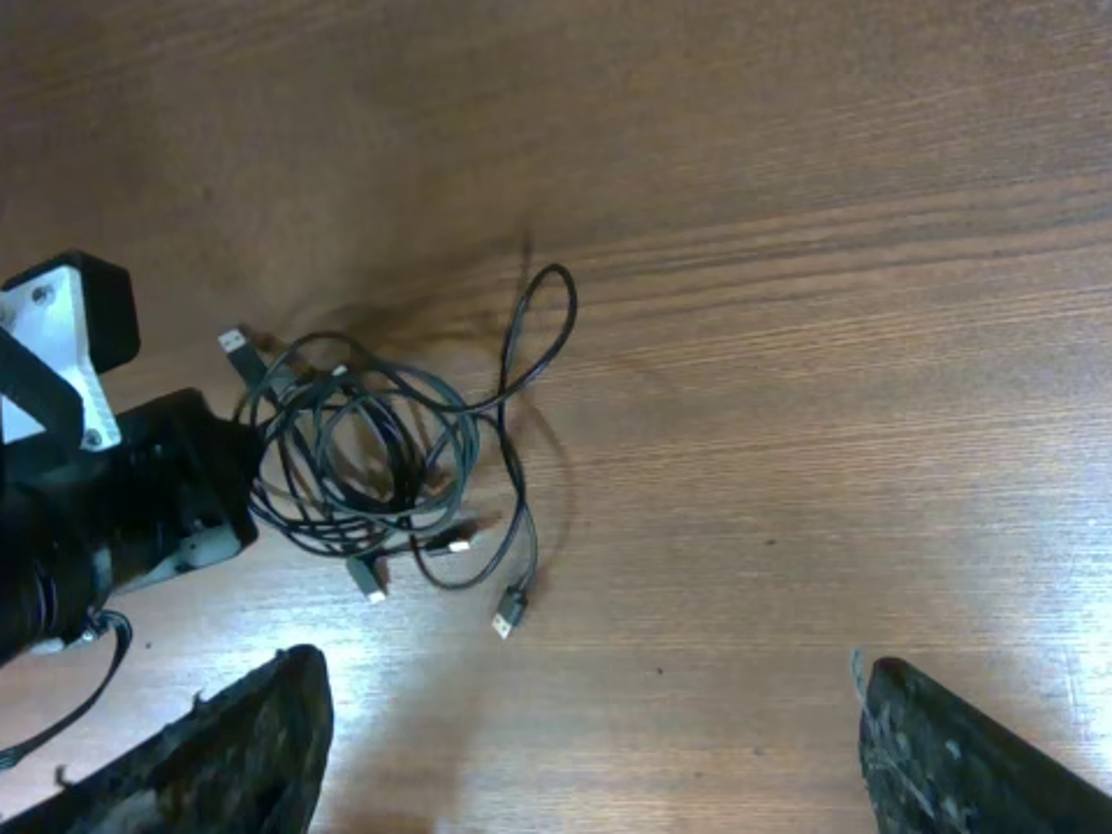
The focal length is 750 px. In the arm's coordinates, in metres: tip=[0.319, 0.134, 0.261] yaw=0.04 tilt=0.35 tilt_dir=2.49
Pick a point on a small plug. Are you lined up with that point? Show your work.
Small plug: at (513, 598)
Going straight down, the gripper lands at: (763, 377)
Error right in the image ~ -0.126 m
Error up in the image ~ -0.127 m
Image right, in the arm's axes = (cos(yaw), sin(yaw)) = (cos(0.04), sin(0.04)) = (0.999, 0.040)
Image up, in the arm's axes = (-sin(yaw), cos(yaw)) = (-0.040, 0.999)
Move = error right * image right + error up * image up = -0.126 * (0.999, 0.040) + (-0.127) * (-0.040, 0.999) = (-0.121, -0.132) m
New position = tip + move = (0.319, 0.134) + (-0.121, -0.132) = (0.198, 0.002) m
Distance to move = sqrt((-0.121)**2 + (-0.132)**2) = 0.179 m
Lined up (within 0.02 m)? 0.179 >= 0.02, so no
